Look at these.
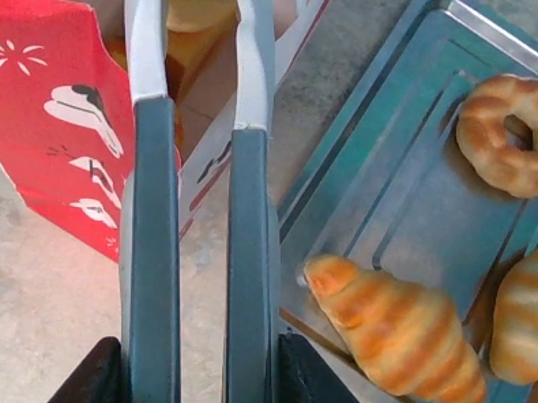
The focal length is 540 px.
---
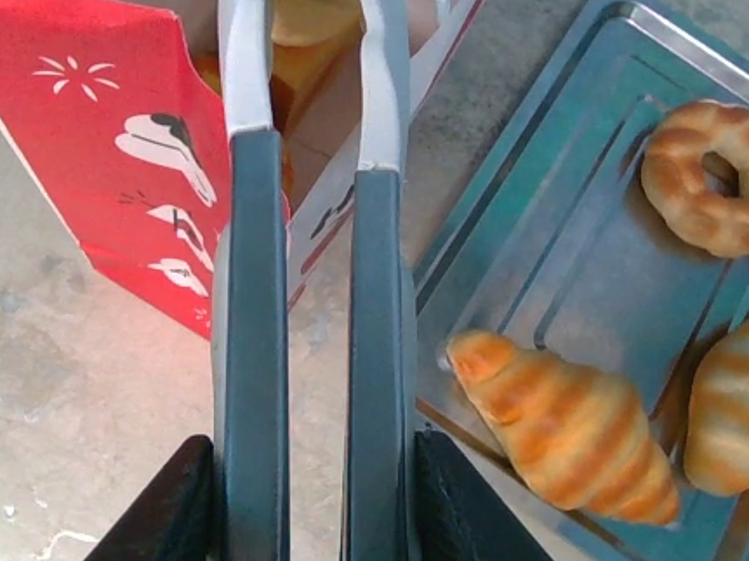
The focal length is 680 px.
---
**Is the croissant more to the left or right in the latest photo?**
right

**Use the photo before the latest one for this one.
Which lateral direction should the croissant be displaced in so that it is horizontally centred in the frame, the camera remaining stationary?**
left

